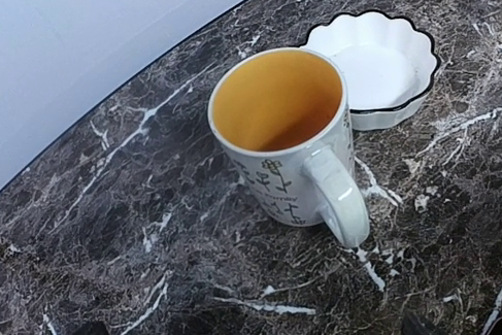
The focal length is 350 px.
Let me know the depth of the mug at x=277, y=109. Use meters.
Roughly 0.265 meters from the viewpoint.
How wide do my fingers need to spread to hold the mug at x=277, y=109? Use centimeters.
Roughly 7.5 centimeters.
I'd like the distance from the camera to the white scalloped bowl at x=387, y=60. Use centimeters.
The camera is 34.1 centimeters from the white scalloped bowl at x=387, y=60.
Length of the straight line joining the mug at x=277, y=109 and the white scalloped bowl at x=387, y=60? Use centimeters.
Best guess: 15.8 centimeters.
